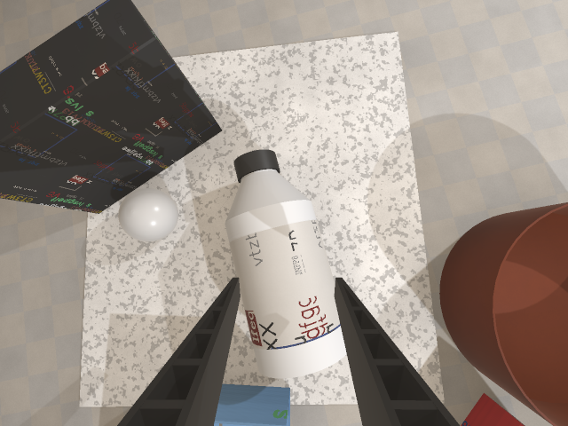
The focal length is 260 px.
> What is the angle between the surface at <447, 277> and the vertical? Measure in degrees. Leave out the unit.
1
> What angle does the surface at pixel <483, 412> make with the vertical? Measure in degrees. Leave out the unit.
0
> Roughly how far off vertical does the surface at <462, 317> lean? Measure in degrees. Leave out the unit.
0
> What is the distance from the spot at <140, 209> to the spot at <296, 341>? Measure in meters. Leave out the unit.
0.130
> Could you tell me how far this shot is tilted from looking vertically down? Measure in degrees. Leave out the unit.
9
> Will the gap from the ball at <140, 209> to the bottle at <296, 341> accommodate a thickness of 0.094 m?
No.
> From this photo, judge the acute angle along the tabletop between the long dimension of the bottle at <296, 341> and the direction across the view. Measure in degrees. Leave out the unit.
75
